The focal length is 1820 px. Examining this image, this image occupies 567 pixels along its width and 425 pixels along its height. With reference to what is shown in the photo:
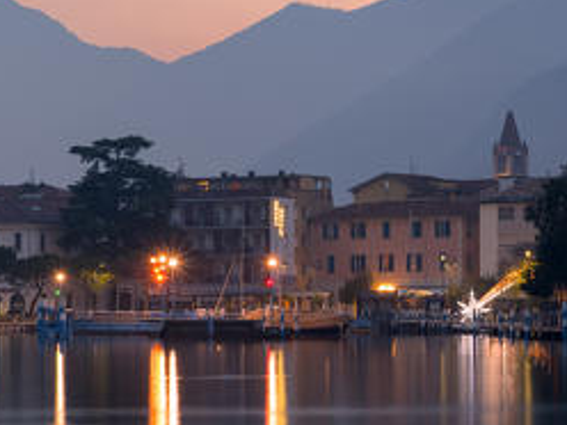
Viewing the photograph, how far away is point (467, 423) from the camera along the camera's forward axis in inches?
1635

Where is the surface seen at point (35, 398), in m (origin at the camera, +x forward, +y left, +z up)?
(54.17, 7.29, -5.49)

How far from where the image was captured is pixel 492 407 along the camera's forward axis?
153ft

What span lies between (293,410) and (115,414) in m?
4.65

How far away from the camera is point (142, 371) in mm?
72186

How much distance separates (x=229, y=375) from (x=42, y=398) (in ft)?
48.1

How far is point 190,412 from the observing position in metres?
46.7

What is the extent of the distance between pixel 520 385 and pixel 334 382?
22.8ft

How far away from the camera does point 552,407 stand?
46306 mm

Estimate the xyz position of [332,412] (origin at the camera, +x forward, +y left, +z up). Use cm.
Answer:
(4622, -125, -508)

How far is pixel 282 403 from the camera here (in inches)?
1990

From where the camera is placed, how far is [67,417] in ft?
150

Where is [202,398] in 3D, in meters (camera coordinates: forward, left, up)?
(52.86, 2.34, -5.38)

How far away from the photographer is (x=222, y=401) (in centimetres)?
5188

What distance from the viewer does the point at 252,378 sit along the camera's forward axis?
65.9 metres
